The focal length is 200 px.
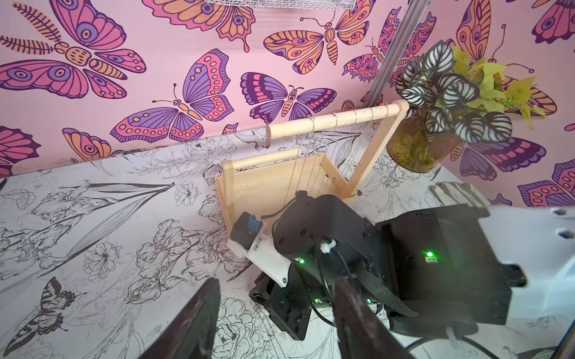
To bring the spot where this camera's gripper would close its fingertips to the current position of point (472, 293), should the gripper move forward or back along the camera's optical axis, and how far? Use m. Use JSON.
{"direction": "forward", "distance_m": 0.042}

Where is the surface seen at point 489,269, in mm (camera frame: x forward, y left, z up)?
(140, -147, -61)

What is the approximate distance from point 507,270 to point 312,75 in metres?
0.629

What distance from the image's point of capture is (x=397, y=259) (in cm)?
18.6

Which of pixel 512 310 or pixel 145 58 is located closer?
pixel 512 310

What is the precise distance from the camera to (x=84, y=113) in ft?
1.447

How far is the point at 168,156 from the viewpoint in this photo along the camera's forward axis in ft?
1.702

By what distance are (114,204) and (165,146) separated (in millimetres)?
209

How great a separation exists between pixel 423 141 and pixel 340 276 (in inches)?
21.58

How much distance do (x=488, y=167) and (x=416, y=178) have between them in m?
0.209

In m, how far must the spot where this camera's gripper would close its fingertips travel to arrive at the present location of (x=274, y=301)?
0.156

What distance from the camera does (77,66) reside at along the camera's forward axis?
0.390 metres

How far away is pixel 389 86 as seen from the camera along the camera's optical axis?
78.0cm

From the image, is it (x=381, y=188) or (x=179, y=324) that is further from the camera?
(x=381, y=188)

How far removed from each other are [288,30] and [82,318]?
0.673m

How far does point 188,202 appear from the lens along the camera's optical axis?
0.443 m

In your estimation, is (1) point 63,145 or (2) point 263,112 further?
(2) point 263,112

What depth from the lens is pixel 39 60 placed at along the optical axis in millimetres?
362

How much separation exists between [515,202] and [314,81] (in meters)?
0.652

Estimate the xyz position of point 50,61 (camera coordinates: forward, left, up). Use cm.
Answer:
(36.8, 41.8, 19.7)

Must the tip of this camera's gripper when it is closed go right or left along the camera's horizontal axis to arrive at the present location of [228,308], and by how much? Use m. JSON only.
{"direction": "left", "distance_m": 0.081}

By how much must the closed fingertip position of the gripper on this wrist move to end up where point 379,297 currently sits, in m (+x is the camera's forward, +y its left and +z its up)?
(0.068, -0.082, -0.042)

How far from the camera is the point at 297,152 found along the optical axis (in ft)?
1.226

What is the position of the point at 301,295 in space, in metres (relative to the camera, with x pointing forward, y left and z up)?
(0.238, -0.028, -0.133)

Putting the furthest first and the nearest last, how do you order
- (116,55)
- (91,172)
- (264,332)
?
(91,172)
(116,55)
(264,332)

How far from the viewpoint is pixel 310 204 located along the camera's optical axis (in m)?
0.195

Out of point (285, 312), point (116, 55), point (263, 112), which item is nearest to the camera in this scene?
point (285, 312)
